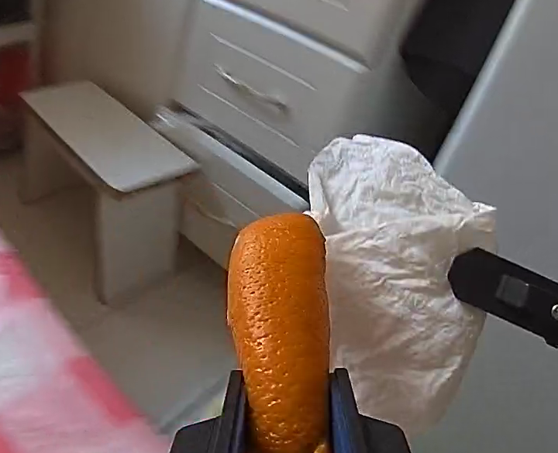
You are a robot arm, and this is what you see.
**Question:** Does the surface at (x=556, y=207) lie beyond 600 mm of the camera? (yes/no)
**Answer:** no

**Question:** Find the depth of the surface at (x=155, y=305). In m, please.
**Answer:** 0.859 m

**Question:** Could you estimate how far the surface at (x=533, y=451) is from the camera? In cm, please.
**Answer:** 47.8 cm

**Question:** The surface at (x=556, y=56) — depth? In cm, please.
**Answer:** 33.6 cm

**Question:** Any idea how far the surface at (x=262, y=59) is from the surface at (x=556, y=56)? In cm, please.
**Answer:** 45.1 cm

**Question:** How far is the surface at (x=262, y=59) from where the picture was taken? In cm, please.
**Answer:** 69.1 cm

